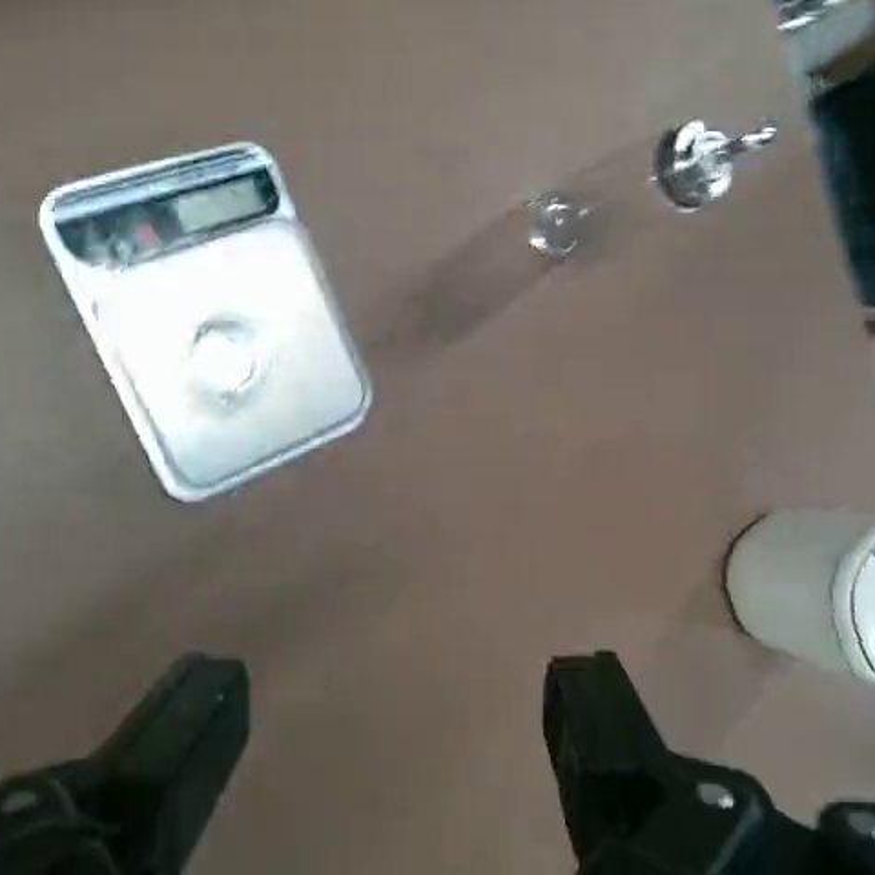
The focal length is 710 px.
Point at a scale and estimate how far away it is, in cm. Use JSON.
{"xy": [188, 263], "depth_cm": 43.7}
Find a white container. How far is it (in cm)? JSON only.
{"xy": [835, 587], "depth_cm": 58.6}
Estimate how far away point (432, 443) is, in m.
0.55
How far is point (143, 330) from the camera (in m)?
0.43
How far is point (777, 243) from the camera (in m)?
0.73
